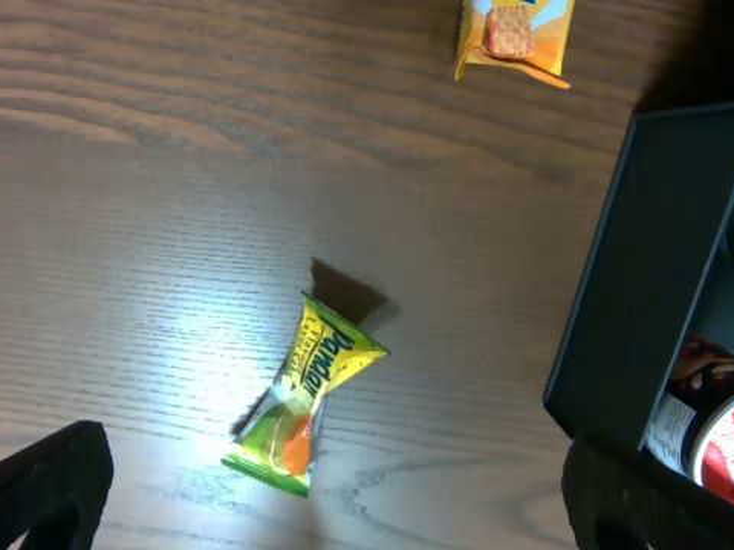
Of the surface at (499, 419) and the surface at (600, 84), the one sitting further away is the surface at (499, 419).
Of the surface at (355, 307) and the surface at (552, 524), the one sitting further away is the surface at (552, 524).
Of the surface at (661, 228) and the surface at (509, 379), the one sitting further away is the surface at (509, 379).
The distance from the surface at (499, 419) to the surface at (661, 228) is 0.15 metres.
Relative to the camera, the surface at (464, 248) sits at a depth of 0.29 metres.
